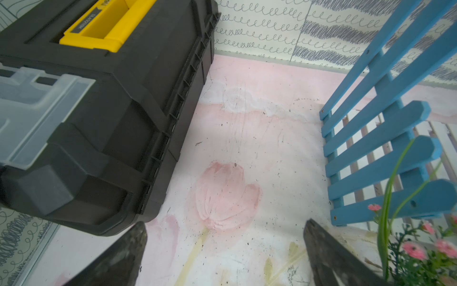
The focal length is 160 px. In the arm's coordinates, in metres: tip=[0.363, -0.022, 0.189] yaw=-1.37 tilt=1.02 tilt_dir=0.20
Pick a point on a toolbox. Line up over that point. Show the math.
Toolbox: pixel (99, 98)
Going straight down, the gripper lands at: (225, 238)
Gap right in the image ≈ -0.106 m
Gap up in the image ≈ 0.092 m
Image right, in the arm's axes = (cos(yaw), sin(yaw)) = (cos(-1.37), sin(-1.37)) = (0.199, -0.980)
Image up, in the arm's axes = (-sin(yaw), cos(yaw)) = (0.980, 0.199)
Move = gap right × image right + gap up × image up = -0.106 × (0.199, -0.980) + 0.092 × (0.980, 0.199) = (0.069, 0.122) m
Goal = tip + move = (0.363, -0.022) + (0.069, 0.122) = (0.432, 0.100) m
Distance to move = √(0.069² + 0.122²) = 0.140 m
Already lined up (within 0.02 m)? 0.140 ≥ 0.02, so no
